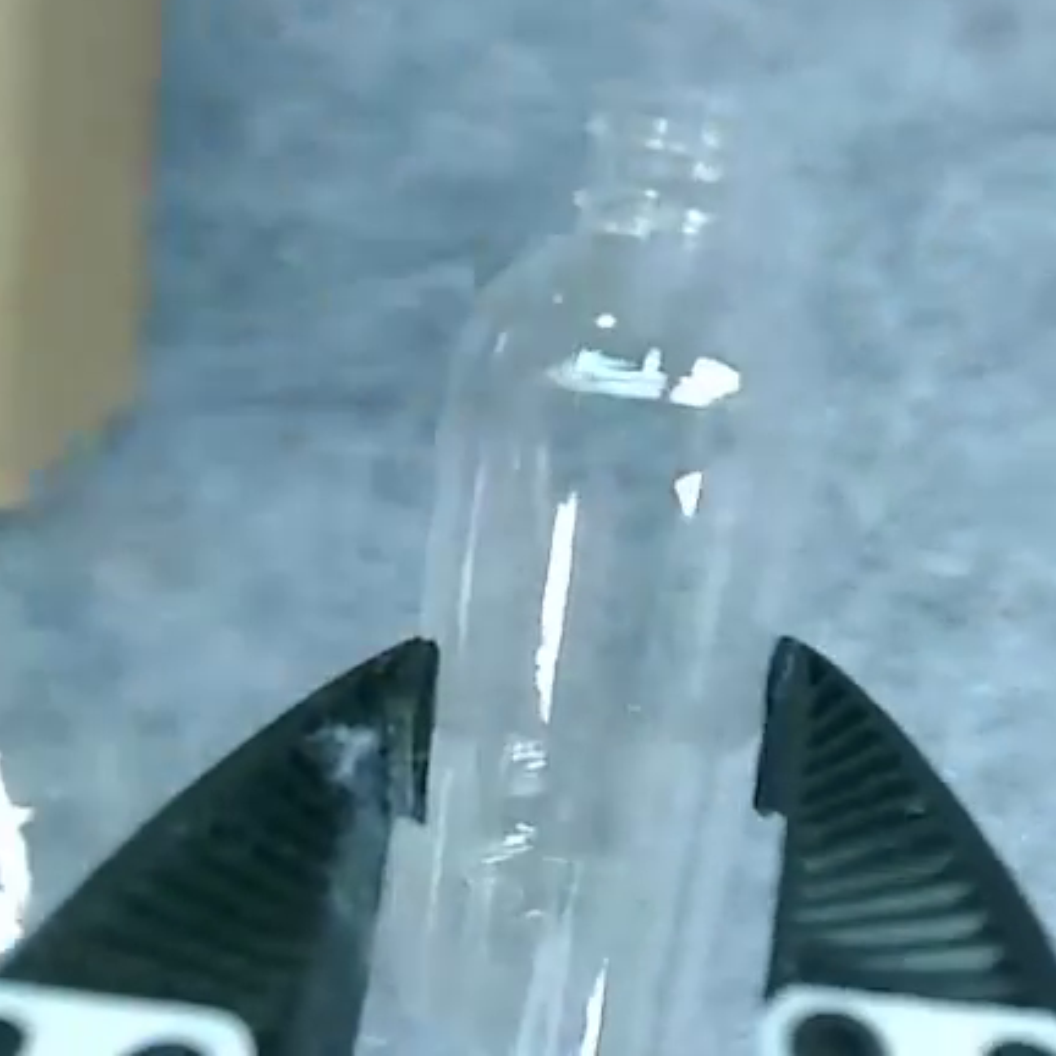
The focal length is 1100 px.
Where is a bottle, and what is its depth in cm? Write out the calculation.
Location: (597, 561)
Edge pixels: (428, 558), (756, 594)
Apparent span = √((756 − 428)² + (594 − 558)²) = 330 px
Real span ≈ 4.4 cm
Depth = focal length × real span / apparent span = 1100 × 4.4 / 330 = 14.7 cm
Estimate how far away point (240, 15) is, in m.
0.13
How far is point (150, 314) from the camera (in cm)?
13.9
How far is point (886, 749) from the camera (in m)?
0.10
